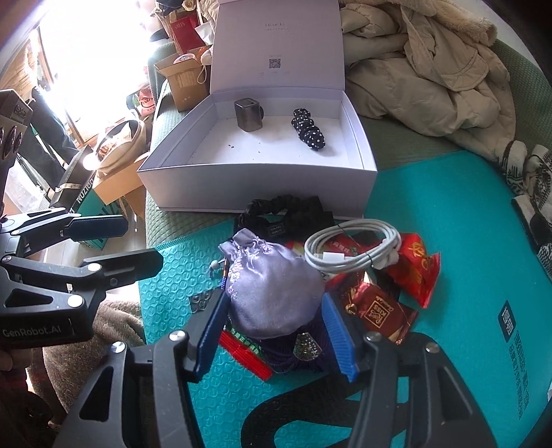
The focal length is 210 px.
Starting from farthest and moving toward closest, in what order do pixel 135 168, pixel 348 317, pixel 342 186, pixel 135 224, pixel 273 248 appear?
pixel 135 224, pixel 135 168, pixel 342 186, pixel 273 248, pixel 348 317

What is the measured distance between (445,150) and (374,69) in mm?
196

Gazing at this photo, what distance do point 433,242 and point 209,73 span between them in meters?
0.458

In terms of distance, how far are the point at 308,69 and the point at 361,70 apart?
0.372 ft

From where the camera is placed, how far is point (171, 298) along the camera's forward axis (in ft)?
0.530

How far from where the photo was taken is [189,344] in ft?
0.228

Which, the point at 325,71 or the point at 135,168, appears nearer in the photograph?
the point at 325,71

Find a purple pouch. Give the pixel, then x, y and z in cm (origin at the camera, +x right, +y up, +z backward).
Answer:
[273, 276], at (-0.1, -2.0, -11.0)

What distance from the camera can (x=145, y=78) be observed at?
34.74 inches

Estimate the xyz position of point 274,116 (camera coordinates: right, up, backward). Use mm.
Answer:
(0, 204, -317)

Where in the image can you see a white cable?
(352, 248)

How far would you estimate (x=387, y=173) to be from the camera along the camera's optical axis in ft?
0.750

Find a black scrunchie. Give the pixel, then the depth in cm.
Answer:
(286, 210), 17.8 cm

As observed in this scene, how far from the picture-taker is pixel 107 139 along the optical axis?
0.503 m

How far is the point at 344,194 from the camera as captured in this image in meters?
0.167

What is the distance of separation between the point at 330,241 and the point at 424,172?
19.6 centimetres

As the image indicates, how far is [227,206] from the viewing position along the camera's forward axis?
0.657ft

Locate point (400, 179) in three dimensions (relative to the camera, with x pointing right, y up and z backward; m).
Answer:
(0.156, 0.072, -0.222)

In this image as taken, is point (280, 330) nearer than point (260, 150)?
Yes

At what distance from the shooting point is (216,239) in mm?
191
